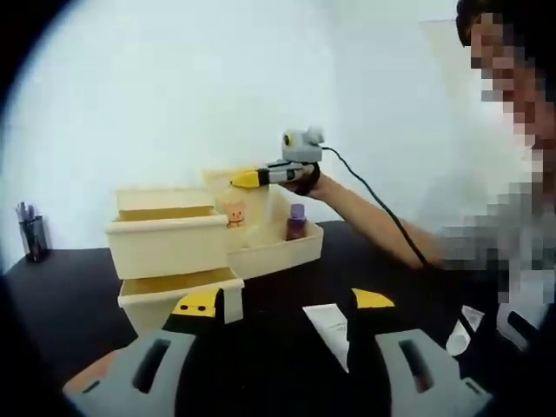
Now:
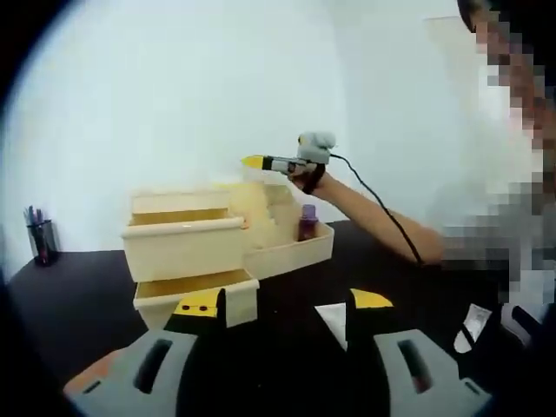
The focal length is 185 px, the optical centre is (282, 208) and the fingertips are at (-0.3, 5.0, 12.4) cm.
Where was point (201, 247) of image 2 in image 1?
[184, 245]
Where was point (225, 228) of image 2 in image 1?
[210, 226]
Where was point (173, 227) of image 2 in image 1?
[158, 224]
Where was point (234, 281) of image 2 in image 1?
[218, 279]
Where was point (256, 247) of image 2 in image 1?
[242, 245]
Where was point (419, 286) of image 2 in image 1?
[413, 286]
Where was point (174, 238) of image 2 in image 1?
[158, 235]
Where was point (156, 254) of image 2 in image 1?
[141, 252]
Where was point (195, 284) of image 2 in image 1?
[179, 282]
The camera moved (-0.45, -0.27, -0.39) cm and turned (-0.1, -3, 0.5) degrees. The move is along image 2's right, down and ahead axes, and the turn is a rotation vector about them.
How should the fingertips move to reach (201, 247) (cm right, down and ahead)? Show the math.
Match in image 1: (184, 245)
Lens distortion: too large to triangulate
Depth ≈ 16.6 cm
Right of the camera ≈ -7.9 cm
Down from the camera ≈ 3.8 cm
Offset = (right, down, depth) - fingertips = (-7.9, 3.8, 16.6) - (-0.3, 5.0, 12.4) = (-7.6, -1.2, 4.2) cm
Would closing now pinch that exact spot? no
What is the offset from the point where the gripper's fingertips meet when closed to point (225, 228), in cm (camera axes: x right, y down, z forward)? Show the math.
Match in image 1: (210, 226)
Lens distortion: small
With the camera's turn undone = (210, 226) rotated by (0.1, 3, -0.5) degrees = (221, 226)
Shift in x = 221 - 225 = -4 px, too small to triangulate
Depth ≈ 17.6 cm
Right of the camera ≈ -5.6 cm
Down from the camera ≈ 2.0 cm
Offset = (right, down, depth) - fingertips = (-5.6, 2.0, 17.6) - (-0.3, 5.0, 12.4) = (-5.3, -3.0, 5.2) cm
Would closing now pinch that exact spot? no
